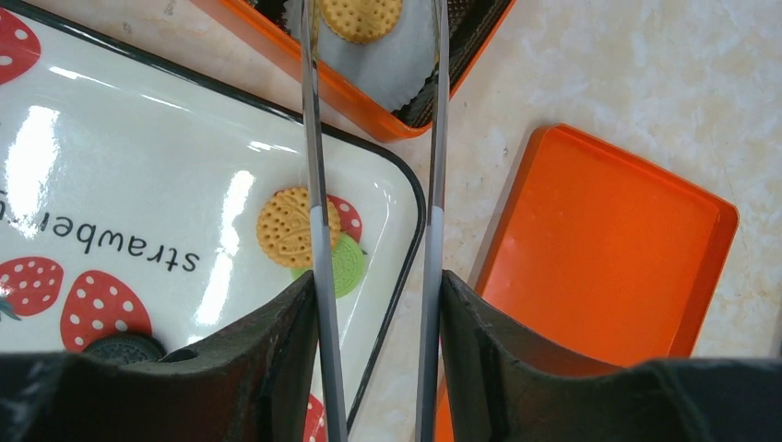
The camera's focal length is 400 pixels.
TCP to the green cookie at (x=346, y=253) along tool axis: 6.6 cm
the orange cookie at (x=360, y=18) fingertip range: 16.0 cm
the green cookie at (x=346, y=253) sideways correction: Left: 2.4 cm
